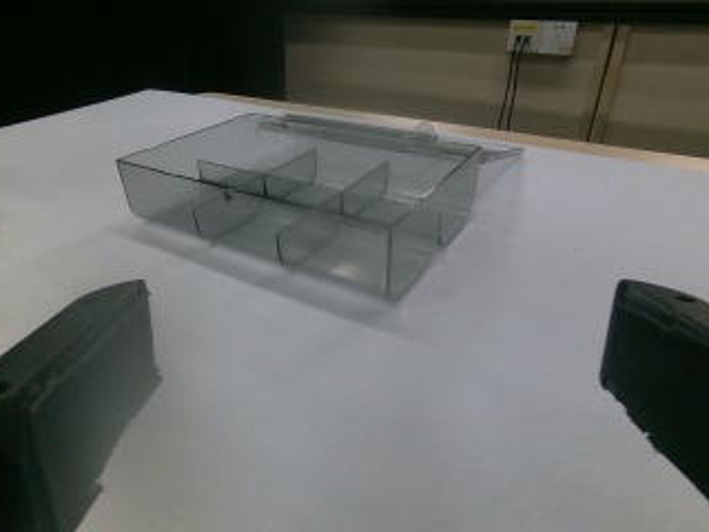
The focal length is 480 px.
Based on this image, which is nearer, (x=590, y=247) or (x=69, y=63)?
(x=590, y=247)

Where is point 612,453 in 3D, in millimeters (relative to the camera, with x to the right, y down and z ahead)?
(83, 61, 159)

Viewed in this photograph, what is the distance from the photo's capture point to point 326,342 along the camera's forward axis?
0.676 feet

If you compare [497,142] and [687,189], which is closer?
[687,189]

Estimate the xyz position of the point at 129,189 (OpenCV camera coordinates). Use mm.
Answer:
(-134, -46, 281)

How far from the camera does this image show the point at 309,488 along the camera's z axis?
0.485ft

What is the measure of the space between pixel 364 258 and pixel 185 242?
126mm

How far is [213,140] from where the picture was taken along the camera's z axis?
33.6 cm

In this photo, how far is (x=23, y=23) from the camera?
731 mm

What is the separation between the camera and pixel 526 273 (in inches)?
9.85

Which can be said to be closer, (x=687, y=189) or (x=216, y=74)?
(x=687, y=189)

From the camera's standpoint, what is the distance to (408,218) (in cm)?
21.1

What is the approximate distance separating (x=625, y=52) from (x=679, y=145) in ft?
0.932

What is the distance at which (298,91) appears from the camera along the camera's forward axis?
1.751 metres

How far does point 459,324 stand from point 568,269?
79mm

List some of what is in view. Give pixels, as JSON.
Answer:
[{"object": "box", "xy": [309, 205]}]

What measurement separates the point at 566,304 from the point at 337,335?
0.108 m

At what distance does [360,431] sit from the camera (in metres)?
0.166
